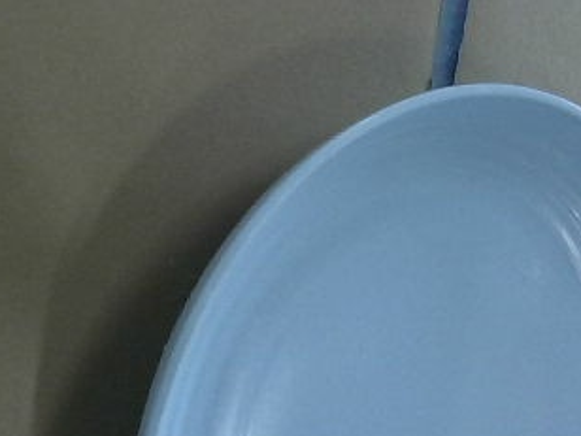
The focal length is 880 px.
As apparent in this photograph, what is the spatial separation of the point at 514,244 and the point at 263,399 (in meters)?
0.094

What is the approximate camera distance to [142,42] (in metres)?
0.197

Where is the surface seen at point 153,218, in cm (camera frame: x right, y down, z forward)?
(-3.2, 0.0, 20.2)

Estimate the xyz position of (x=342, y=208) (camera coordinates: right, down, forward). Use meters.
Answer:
(0.013, -0.002, 0.223)

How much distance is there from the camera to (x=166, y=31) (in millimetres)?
200

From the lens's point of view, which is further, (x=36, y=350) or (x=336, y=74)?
(x=336, y=74)

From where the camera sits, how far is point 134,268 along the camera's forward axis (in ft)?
0.659

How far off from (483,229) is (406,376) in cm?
4.8

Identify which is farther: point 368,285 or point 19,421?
point 368,285

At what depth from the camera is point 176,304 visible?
0.208 metres

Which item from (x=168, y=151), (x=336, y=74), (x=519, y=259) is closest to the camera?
(x=168, y=151)

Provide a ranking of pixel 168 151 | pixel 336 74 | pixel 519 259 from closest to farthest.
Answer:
1. pixel 168 151
2. pixel 336 74
3. pixel 519 259

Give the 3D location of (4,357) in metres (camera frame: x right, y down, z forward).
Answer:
(-0.061, 0.030, 0.186)

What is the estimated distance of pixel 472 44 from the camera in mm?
254

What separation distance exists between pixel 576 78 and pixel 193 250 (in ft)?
0.468

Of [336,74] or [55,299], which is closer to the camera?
[55,299]

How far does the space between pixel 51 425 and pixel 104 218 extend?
0.156ft

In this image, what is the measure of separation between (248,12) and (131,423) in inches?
4.01

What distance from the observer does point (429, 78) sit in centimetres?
24.6

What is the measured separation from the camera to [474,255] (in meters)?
0.257

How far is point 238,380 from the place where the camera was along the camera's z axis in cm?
21.3

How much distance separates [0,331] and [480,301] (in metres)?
0.139

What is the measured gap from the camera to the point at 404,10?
239 millimetres
